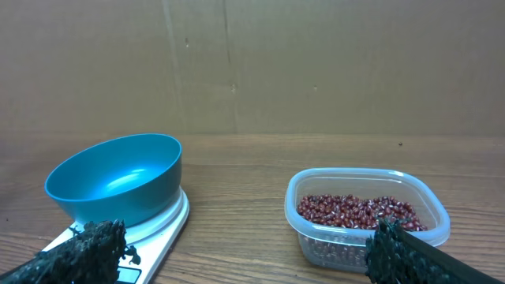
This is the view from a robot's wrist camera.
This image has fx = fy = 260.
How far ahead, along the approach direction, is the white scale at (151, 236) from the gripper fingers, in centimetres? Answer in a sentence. The fingertips would draw even with the white scale at (151, 236) after a forward move of 16.6cm.
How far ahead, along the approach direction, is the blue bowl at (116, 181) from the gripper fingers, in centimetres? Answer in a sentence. The fingertips would draw even with the blue bowl at (116, 181) after a forward move of 26.2cm.
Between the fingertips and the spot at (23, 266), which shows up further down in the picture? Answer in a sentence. The spot at (23, 266) is further down in the picture.
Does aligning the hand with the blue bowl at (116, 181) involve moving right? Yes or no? no
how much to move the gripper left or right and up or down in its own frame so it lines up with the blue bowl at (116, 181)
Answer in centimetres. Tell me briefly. Move 21.1cm to the left and 15.2cm down.
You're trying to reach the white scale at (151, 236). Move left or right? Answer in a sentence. The lateral correction needed for the white scale at (151, 236) is to the left.
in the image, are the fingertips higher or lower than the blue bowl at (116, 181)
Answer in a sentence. In the image, the fingertips appear lower than the blue bowl at (116, 181).
